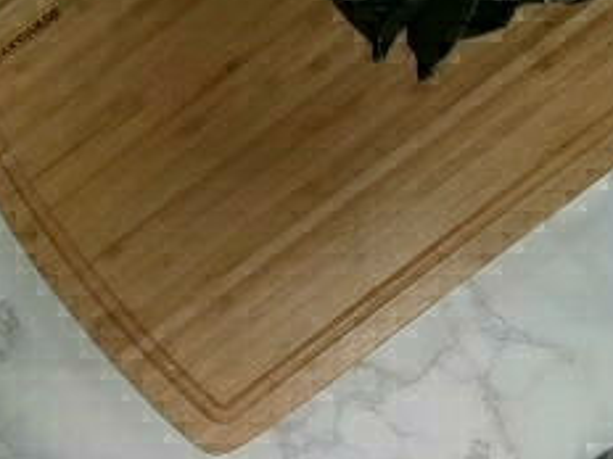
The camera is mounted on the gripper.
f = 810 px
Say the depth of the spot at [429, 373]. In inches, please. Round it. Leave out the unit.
18
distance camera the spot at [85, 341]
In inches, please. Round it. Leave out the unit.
18
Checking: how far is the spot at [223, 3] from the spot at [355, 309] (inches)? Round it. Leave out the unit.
7
